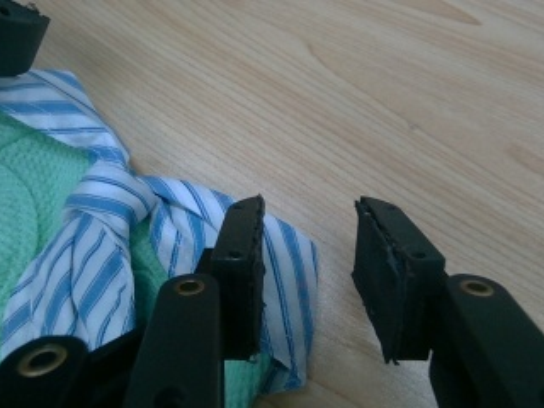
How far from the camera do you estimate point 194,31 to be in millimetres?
166

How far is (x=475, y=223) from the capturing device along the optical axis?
12.4 cm

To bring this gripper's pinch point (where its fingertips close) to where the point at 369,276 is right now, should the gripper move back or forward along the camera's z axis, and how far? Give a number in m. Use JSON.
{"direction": "back", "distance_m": 0.023}

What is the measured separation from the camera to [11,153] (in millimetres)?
134

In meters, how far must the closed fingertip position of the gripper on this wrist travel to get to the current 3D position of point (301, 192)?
0.023

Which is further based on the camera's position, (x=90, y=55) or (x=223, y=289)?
(x=90, y=55)

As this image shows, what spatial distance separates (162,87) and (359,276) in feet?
0.363

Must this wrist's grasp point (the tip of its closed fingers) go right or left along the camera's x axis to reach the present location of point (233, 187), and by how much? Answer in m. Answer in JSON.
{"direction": "left", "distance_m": 0.025}

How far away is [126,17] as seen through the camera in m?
0.173

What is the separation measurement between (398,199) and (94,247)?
0.317 feet

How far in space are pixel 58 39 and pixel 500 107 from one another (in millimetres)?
193

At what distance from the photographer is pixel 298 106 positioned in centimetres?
14.7

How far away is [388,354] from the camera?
0.078 metres

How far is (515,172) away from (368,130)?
54 mm

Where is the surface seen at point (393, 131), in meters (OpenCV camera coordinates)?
(0.046, -0.027, 0.140)

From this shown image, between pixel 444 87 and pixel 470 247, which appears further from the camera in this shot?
pixel 444 87

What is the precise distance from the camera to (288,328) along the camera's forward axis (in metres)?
0.094

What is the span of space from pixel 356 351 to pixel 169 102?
0.117m

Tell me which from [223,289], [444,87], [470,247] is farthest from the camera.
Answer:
[444,87]

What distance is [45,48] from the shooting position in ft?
0.554

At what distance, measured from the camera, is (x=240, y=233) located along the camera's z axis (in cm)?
7.8

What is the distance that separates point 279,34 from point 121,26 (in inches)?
2.91

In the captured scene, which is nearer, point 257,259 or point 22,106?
point 257,259

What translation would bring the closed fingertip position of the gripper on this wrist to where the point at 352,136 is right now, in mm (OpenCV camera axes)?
(20, -32, 28)

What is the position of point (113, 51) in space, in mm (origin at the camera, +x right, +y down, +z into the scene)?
(-71, -68, 165)

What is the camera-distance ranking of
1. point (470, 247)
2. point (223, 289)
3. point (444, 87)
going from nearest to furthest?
point (223, 289) → point (470, 247) → point (444, 87)

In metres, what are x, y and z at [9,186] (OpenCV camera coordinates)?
(-0.092, -0.006, 0.130)
